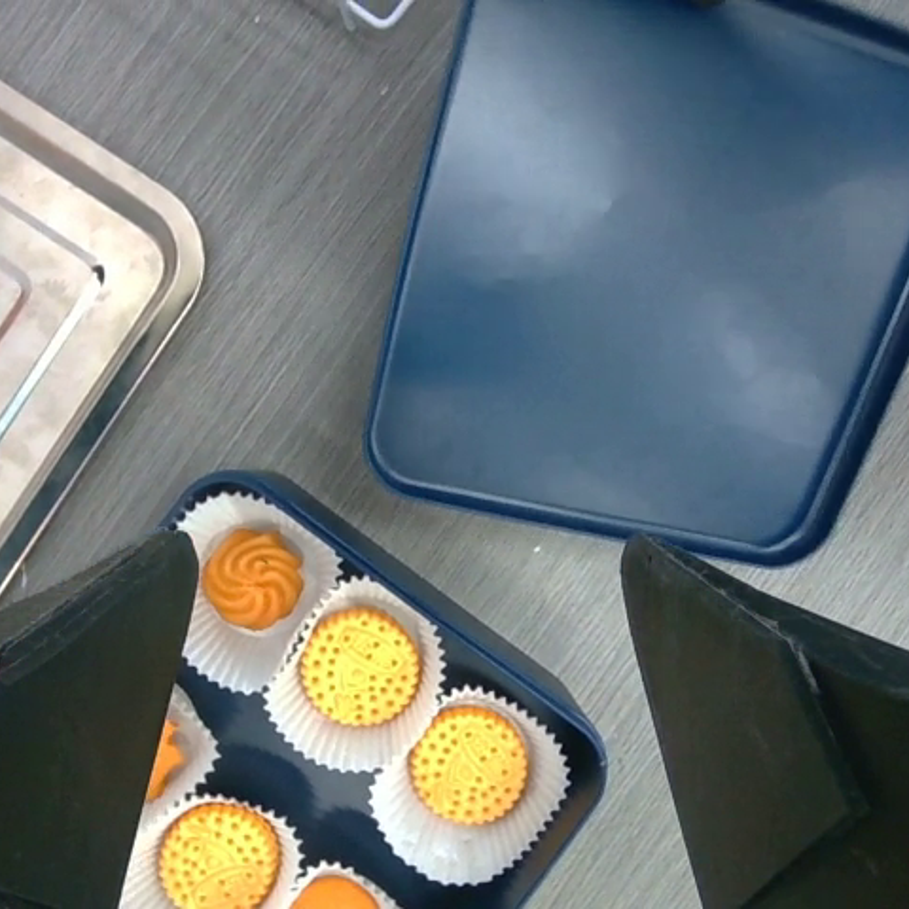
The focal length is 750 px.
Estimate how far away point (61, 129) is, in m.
0.310
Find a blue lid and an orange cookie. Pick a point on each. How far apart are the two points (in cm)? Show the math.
Blue lid: at (690, 218), depth ~ 27.6 cm
Orange cookie: at (470, 758), depth ~ 30.1 cm
Offset across the image ~ 22.6 cm
Depth offset = 30.1 - 27.6 = 2.5 cm
Distance = sqrt(offset across the image**2 + depth offset**2) = sqrt(22.6**2 + 2.5**2) = 22.7 cm
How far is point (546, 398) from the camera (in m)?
0.291
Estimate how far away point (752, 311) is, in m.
0.288
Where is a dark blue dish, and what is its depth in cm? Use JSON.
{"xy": [260, 771], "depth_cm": 30.5}
